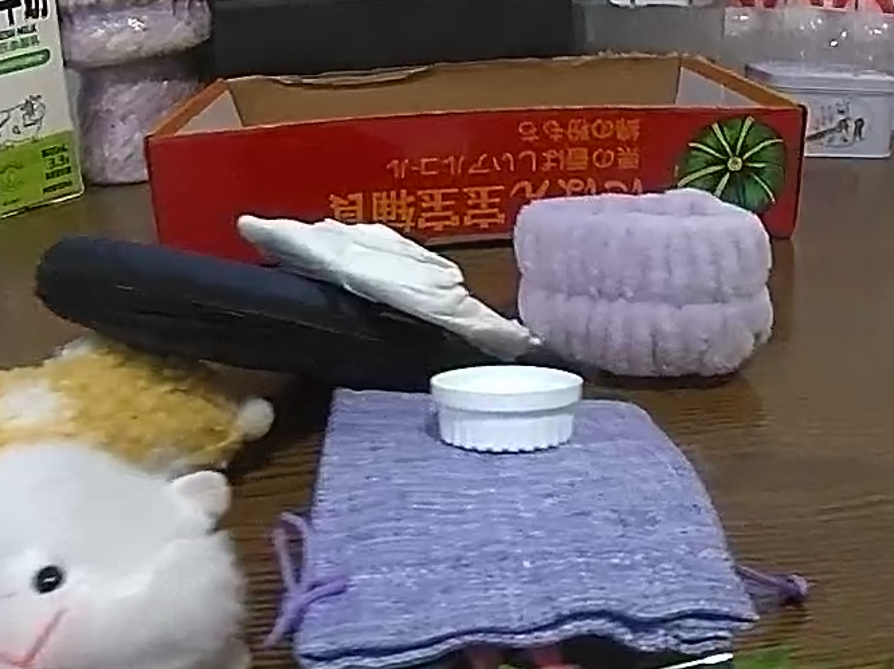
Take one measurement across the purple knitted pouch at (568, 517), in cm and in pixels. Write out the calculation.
Real size ≈ 9.3 cm
Edge pixels: (306, 534), (713, 508)
Size in the image = √((713 − 306)² + (534 − 508)²) = 408 px
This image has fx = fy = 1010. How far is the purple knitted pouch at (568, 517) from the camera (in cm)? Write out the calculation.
Distance from the camera = focal length × real size ÷ size in the image = 1010 × 9.3 ÷ 408 = 23.0 cm
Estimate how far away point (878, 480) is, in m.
0.291
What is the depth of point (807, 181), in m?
0.622
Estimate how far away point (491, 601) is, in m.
0.192
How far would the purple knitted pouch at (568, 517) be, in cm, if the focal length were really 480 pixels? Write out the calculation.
Distance from the camera = focal length × real size ÷ size in the image = 480 × 9.3 ÷ 408 = 10.9 cm
